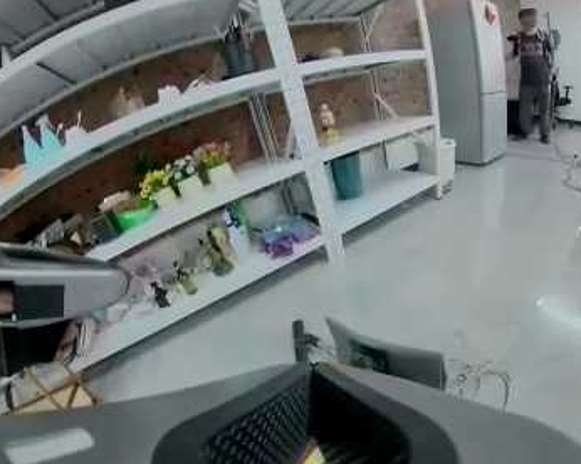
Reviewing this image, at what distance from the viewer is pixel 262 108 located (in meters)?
1.45

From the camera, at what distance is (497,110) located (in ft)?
5.47

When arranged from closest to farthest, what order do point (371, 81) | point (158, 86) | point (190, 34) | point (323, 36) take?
point (190, 34) < point (158, 86) < point (323, 36) < point (371, 81)

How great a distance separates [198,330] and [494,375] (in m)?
1.20

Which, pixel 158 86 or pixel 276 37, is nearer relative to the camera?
pixel 276 37

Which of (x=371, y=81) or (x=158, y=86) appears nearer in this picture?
(x=158, y=86)

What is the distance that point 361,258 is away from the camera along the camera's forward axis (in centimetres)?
125.1

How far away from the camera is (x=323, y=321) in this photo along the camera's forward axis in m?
0.96

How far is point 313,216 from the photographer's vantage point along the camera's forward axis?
1.53 meters

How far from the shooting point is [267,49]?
1373 mm

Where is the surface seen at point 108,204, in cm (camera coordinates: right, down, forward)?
(-94.6, -15.5, 119.9)

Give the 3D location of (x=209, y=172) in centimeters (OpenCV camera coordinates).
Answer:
(-38.1, -27.9, 117.0)

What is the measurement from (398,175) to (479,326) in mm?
1222

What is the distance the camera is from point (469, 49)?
145.1cm

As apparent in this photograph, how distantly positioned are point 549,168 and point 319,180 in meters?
2.03

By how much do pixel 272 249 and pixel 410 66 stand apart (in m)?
1.97

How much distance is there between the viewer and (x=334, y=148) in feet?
3.74

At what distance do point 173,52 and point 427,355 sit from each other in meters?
1.71

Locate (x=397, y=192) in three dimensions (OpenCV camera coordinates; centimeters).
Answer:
(62.9, -24.3, 142.9)

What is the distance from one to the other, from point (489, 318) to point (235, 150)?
5.049ft

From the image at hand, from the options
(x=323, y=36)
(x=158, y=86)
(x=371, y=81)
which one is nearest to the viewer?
(x=158, y=86)

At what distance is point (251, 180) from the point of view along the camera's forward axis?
103.6 cm
